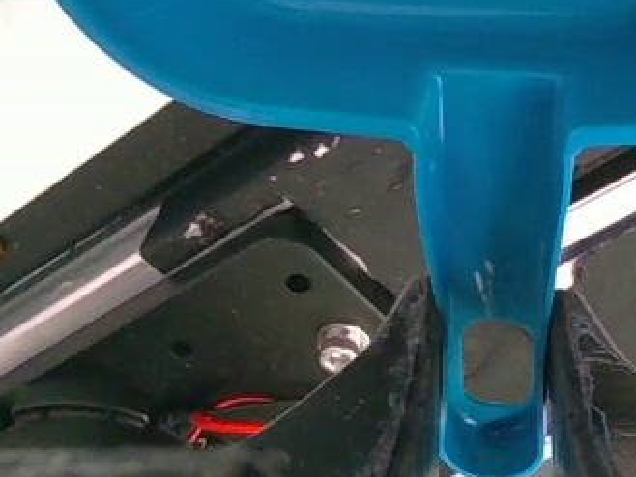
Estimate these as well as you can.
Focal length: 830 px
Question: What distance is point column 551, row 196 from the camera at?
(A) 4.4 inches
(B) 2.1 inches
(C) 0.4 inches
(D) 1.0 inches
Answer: A

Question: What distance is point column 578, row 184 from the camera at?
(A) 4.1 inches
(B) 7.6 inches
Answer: B

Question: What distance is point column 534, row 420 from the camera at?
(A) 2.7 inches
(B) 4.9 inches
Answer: B

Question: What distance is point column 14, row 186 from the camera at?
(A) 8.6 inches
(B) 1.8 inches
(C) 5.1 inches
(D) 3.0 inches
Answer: A

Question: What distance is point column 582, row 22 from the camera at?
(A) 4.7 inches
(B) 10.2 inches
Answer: A

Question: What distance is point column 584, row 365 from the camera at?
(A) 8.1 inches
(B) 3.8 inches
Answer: B

